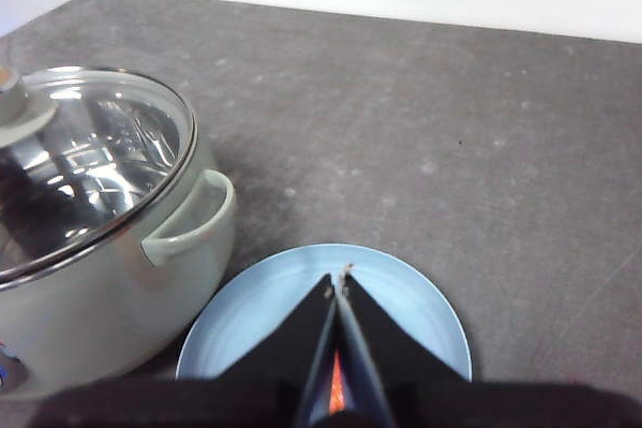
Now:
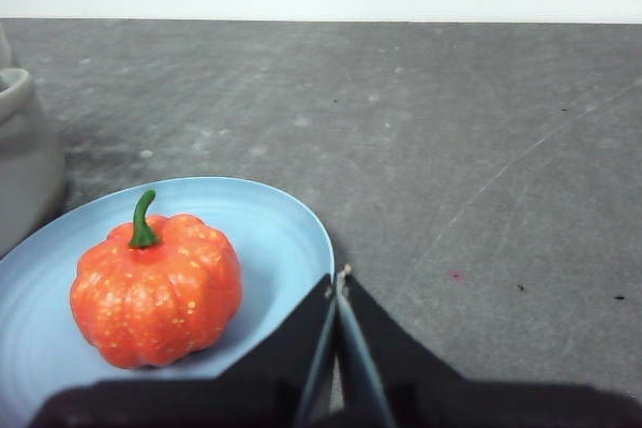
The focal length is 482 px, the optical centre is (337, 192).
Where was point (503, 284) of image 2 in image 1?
hidden
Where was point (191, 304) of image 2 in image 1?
hidden
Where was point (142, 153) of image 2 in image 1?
[286, 191]
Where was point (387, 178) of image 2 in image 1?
[512, 253]
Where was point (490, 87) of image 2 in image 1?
[622, 141]
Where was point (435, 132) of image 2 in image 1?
[562, 198]
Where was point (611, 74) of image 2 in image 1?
out of view
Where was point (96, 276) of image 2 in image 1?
hidden
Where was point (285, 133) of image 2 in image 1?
[413, 181]
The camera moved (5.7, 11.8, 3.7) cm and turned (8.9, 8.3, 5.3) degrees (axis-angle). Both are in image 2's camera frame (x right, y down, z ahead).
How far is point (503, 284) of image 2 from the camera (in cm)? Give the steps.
Same point in image 1: hidden, so can't triangulate
Depth by eye ≈ 28.6 cm
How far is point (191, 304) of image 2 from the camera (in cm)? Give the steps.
Same point in image 1: hidden, so can't triangulate
Depth by eye ≈ 22.5 cm
